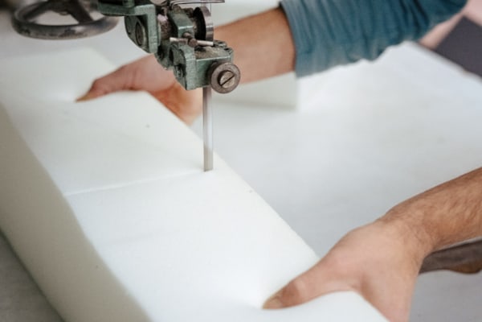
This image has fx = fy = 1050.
Has the metal rod got more than 3 metres of space between it and the camera?
a) No
b) Yes
Answer: a) No
Has the rusty metal part located at (224, 76) got more than 1.9 metres of space between it and the camera?
a) Yes
b) No
Answer: b) No
Has the spot at (51, 246) got more than 0.7 metres of space between it and the camera?
a) No
b) Yes
Answer: b) Yes
Has the spot at (173, 173) got more than 3 metres of space between it and the camera?
a) Yes
b) No
Answer: b) No
Has the spot at (109, 249) got more than 0.8 metres of space between it and the camera?
a) No
b) Yes
Answer: b) Yes
Has the spot at (240, 191) got more than 3.1 metres of space between it and the camera?
a) No
b) Yes
Answer: a) No
Can you measure the metal rod located at (207, 129) to the spot at (51, 246)?
a) 0.26 metres
b) 0.15 metres
Answer: a) 0.26 metres
what's the real distance the rusty metal part located at (224, 76) to the spot at (173, 173)
a) 0.21 metres
b) 0.40 metres
c) 0.11 metres
d) 0.06 metres
Answer: a) 0.21 metres
